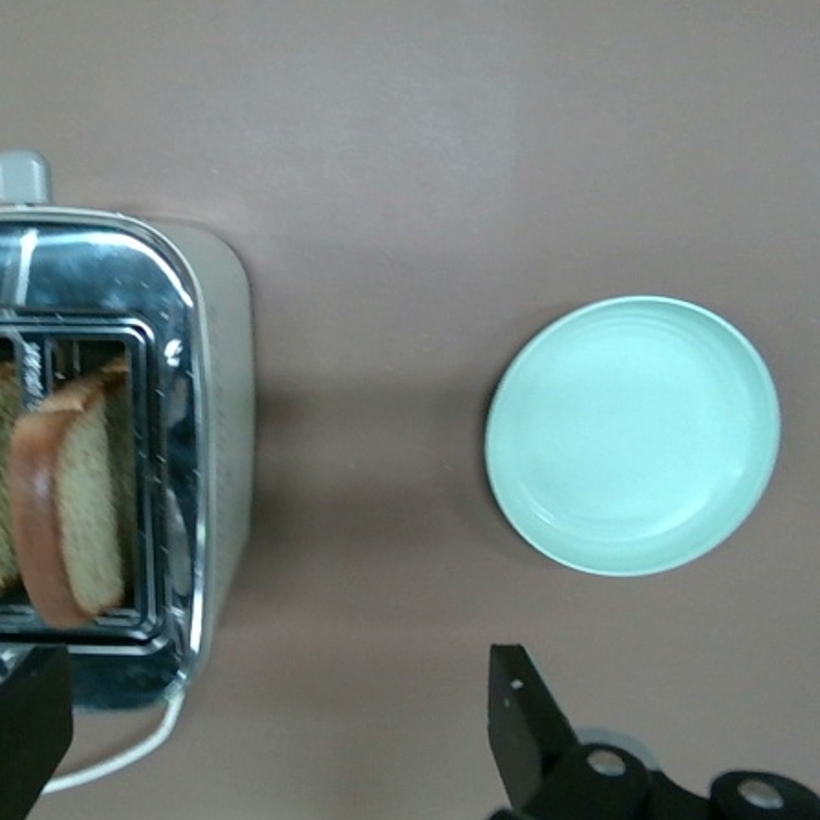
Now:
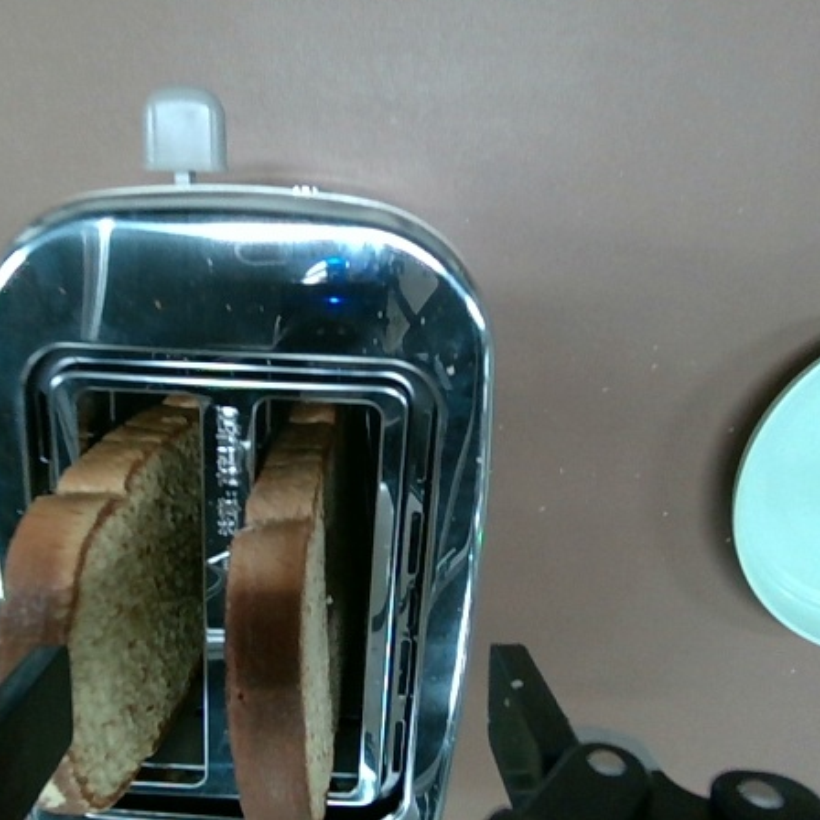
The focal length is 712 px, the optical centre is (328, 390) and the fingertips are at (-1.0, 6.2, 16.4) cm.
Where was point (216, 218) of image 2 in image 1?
[19, 226]
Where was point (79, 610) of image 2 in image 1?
out of view
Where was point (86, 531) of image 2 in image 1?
out of view
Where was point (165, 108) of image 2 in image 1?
[8, 162]
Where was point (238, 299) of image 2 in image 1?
[34, 275]
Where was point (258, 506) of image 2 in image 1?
[48, 404]
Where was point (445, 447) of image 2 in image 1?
[169, 366]
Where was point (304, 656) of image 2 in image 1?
[58, 482]
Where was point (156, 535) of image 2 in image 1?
out of view
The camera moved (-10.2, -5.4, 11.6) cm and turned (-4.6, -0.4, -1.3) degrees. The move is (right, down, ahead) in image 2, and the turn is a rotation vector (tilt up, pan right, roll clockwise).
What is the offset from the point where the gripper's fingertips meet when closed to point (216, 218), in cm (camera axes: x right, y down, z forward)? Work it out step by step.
In image 1: (19, 226)
Lens distortion: small
Corrected for the turn = (19, 226) rotated by (4.6, 0.4, 1.3) degrees = (23, 158)
Parallax in x = 23 - 216 = -193 px
Pixels from centre = 23 - 328 = -305 px
Depth = (focal length · move right - pixels from centre · move ahead) / parallax = (712 · (-10.2) - (-305) · 11.6) / (-193) = (-7262.4 - (-3538)) / (-193) = -3724.4 / (-193) = 19.3 cm
Right of the camera = (x - centre x) · depth / focal length = (216 - 328) · 19.3 / 712 = -3.0 cm
Down from the camera = (y - centre y) · depth / focal length = (218 - 390) · 19.3 / 712 = -4.7 cm
From the fingertips = (right, down, depth) - fingertips = (-3.0, -4.7, 19.3) - (-1.0, 6.2, 16.4) = (-2.0, -10.9, 2.9) cm
Is that point where the fingertips would close? no
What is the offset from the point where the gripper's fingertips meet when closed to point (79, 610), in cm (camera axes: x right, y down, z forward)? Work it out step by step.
In image 1: out of view, so can't triangulate
Estimated depth ≈ 17.7 cm
Right of the camera = (x - centre x) · depth / focal length = (79 - 328) · 17.7 / 712 = -6.2 cm
Down from the camera = (y - centre y) · depth / focal length = (610 - 390) · 17.7 / 712 = 5.5 cm
From the fingertips = (right, down, depth) - fingertips = (-6.2, 5.5, 17.7) - (-1.0, 6.2, 16.4) = (-5.2, -0.7, 1.3) cm
Is that point where the fingertips would close? no
